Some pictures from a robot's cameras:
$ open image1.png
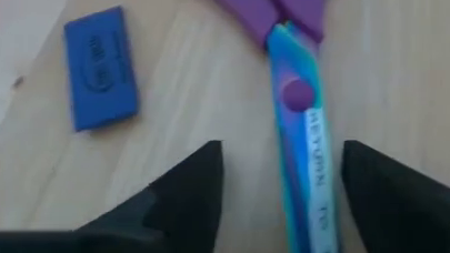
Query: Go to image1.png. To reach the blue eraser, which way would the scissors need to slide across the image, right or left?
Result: left
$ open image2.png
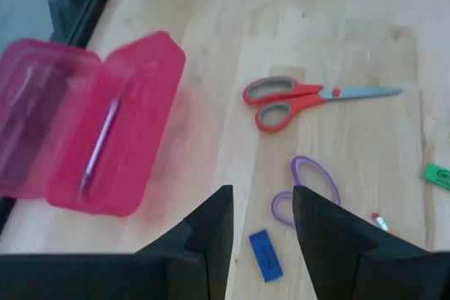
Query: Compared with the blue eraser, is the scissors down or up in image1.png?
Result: up
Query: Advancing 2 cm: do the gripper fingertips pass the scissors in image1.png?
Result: Nope
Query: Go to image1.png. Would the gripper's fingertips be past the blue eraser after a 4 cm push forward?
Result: Yep
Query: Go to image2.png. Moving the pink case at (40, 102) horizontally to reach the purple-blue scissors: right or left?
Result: right
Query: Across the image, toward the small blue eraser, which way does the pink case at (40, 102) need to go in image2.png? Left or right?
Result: right
